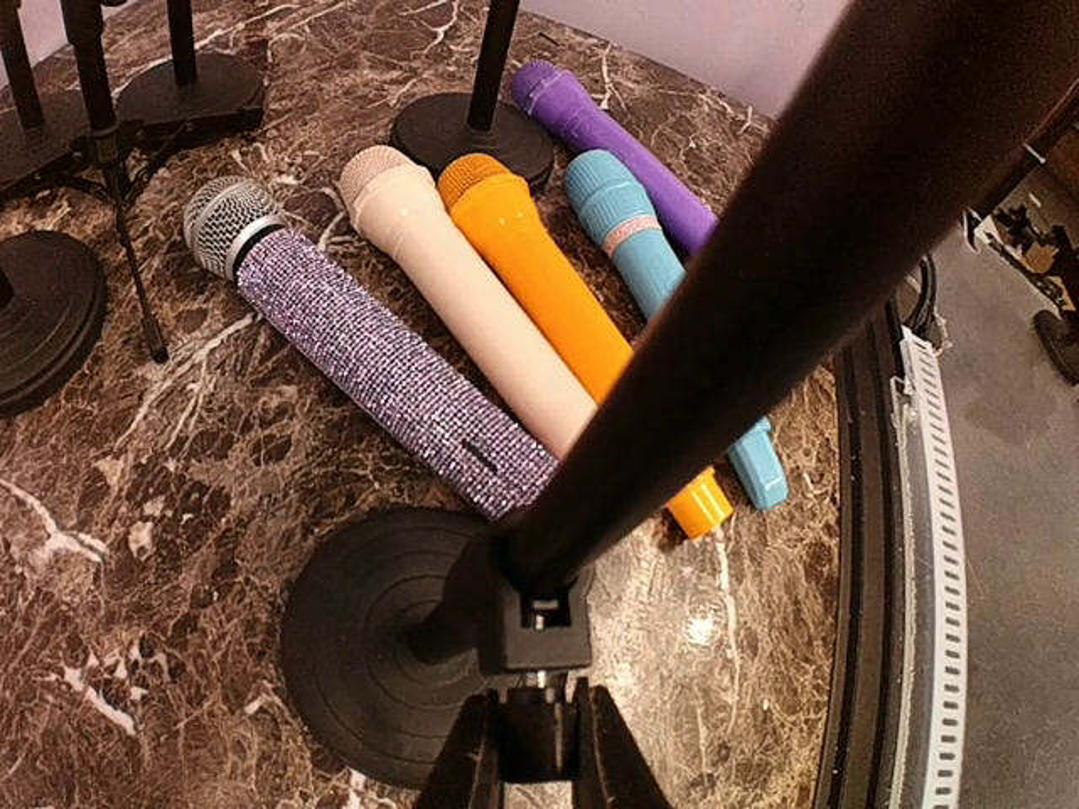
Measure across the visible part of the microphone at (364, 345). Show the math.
True size: about 3.7 cm
Edge pixels: (332, 380), (393, 315)
Size in the image = sqrt((393 - 332)^2 + (380 - 315)^2) = 89 px
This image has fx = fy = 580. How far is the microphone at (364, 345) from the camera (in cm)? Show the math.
Distance = focal length * true size / size in the image = 580 * 3.7 / 89 = 24.1 cm
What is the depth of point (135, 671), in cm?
17.3
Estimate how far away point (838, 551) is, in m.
0.287
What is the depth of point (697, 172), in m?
0.435
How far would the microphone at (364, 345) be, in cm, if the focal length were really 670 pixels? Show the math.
Distance = focal length * true size / size in the image = 670 * 3.7 / 89 = 27.9 cm
